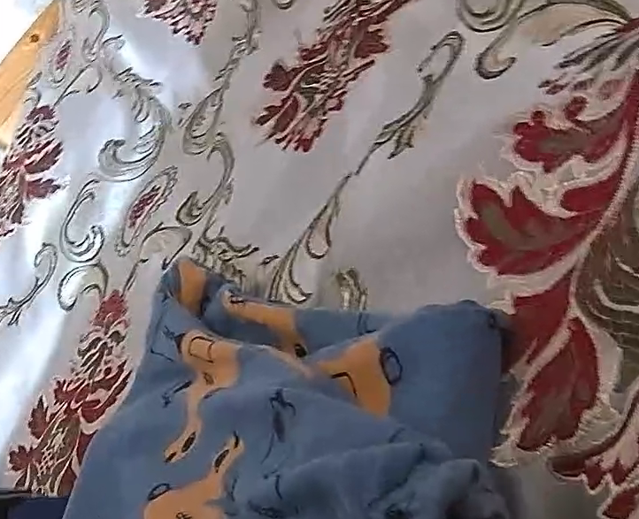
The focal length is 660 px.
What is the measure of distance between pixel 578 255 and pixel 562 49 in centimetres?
10.3

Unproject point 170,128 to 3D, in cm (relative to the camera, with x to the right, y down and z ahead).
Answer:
(-12.8, -11.7, 55.8)

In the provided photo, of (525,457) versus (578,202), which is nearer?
(525,457)

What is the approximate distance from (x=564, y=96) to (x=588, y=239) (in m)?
0.047

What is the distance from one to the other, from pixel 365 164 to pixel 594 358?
0.168 meters

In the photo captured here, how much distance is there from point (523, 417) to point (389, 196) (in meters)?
0.124

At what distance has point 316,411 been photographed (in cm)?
17.2

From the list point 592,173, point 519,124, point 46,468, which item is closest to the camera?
point 592,173

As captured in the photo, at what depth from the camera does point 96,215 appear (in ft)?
1.747

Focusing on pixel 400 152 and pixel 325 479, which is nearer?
pixel 325 479

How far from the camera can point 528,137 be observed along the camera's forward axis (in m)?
0.192

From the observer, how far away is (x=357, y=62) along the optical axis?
1.160 feet

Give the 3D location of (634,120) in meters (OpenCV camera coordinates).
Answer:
(0.084, -0.041, 0.162)

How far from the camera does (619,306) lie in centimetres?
14.7

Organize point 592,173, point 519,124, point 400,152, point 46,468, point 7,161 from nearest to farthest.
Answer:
point 592,173 < point 519,124 < point 400,152 < point 46,468 < point 7,161

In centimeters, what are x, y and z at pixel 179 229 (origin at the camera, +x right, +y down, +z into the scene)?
(-9.5, -2.2, 44.5)

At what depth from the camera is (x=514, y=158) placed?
0.195m

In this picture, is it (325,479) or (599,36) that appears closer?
(325,479)

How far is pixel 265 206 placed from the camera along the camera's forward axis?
1.153 ft

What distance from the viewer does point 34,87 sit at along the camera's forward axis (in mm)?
703

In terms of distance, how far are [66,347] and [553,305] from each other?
1.318 feet

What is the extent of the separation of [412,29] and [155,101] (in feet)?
1.020

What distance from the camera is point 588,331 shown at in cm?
15.0
